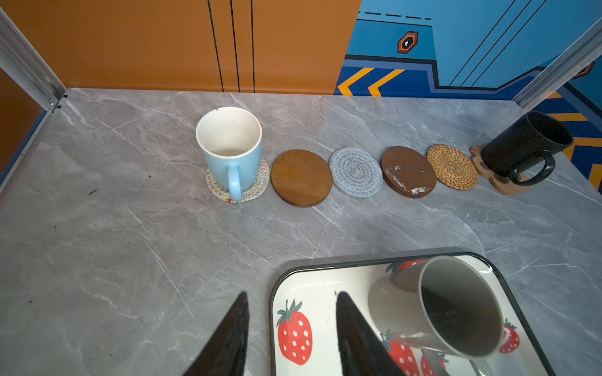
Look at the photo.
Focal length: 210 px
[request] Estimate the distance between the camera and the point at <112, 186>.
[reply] About 33.3cm
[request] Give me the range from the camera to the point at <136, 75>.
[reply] About 44.6cm
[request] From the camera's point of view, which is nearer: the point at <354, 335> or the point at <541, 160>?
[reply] The point at <354, 335>
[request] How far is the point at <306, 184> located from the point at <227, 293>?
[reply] About 19.3cm
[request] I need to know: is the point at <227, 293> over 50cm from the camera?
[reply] No
